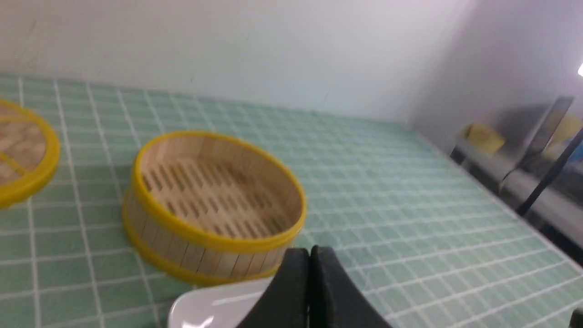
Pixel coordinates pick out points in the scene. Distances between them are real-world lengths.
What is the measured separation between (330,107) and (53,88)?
61.1 centimetres

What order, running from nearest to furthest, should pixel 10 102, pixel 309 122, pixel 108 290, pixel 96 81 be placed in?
pixel 108 290 < pixel 10 102 < pixel 96 81 < pixel 309 122

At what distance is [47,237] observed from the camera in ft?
1.351

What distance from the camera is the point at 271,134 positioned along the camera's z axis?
2.740 ft

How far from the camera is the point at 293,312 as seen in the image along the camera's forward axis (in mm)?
80

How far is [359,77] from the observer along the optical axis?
40.17 inches

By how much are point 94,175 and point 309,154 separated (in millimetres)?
420

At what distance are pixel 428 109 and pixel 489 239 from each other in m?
0.497

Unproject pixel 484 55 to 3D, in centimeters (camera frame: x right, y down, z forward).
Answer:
(53.7, -32.1, 116.5)

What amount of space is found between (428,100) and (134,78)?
80.7 centimetres

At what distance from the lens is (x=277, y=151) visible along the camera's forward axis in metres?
0.782

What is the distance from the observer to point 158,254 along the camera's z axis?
1.400 feet

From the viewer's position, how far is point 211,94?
0.850m

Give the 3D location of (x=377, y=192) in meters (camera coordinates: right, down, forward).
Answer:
(0.166, 0.046, 0.813)

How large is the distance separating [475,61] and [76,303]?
1146 millimetres

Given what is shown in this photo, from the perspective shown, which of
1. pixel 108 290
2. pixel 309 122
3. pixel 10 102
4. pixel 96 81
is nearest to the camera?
pixel 108 290

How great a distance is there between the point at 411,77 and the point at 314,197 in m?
0.574

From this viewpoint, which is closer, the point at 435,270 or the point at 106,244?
the point at 106,244

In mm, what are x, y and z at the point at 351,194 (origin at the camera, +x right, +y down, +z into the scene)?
(107, 47, 761)

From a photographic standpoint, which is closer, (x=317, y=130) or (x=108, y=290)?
(x=108, y=290)

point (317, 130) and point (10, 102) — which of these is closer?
point (10, 102)

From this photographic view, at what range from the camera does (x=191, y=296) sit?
40.1 cm

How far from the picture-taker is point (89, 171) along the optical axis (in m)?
0.520
